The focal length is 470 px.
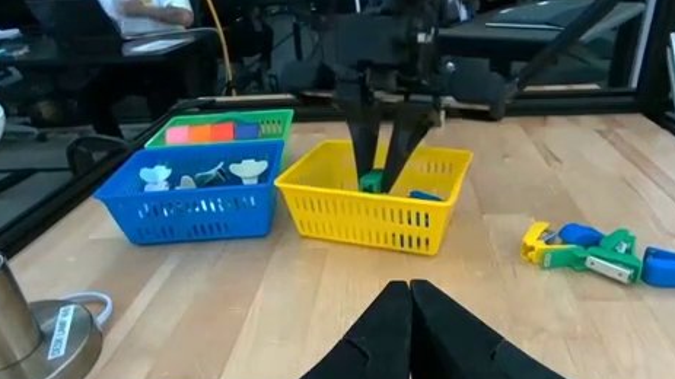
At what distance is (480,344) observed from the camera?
2.75 inches

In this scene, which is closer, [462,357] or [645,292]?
[462,357]

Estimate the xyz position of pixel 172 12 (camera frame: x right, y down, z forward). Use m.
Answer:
(-0.760, -0.818, 2.277)

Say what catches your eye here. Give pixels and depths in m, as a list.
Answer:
- green basket [223,126]: 0.561 m

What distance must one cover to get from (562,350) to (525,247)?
0.338 ft

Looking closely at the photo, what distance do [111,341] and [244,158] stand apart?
8.98 inches

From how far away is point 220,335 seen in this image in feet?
1.04

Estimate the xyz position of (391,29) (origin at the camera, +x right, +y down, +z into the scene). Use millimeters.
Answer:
(38, -111, 335)

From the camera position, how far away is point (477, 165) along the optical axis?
541mm

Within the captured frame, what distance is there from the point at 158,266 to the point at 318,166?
0.570ft

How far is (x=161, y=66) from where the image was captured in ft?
7.35

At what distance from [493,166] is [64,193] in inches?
18.82

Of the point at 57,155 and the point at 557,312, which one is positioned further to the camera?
the point at 57,155

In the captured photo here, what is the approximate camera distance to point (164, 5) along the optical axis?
2.25 m

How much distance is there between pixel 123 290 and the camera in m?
0.37

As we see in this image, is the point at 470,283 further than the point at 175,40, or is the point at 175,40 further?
the point at 175,40

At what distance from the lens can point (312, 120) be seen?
74.4 cm

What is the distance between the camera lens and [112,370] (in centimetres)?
29.3
